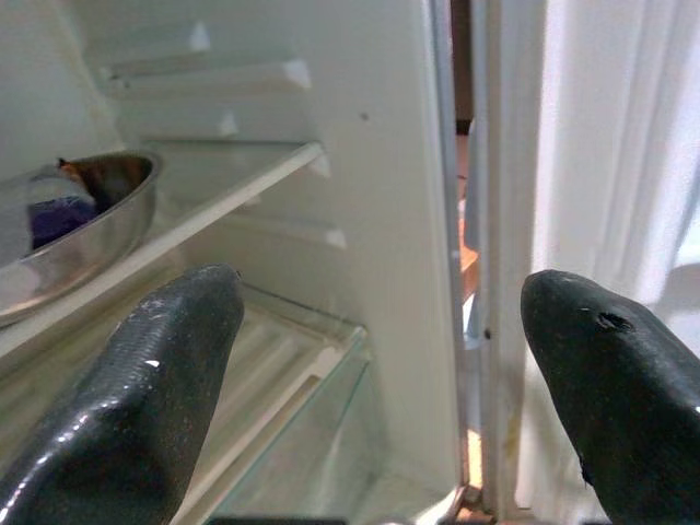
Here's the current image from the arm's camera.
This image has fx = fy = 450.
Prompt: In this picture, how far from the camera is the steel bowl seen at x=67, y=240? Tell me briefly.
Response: About 190mm.

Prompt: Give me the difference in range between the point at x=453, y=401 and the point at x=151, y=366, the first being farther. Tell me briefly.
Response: 347mm farther.

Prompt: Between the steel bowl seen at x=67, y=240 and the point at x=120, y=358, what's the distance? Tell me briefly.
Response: About 159mm, straight-line.

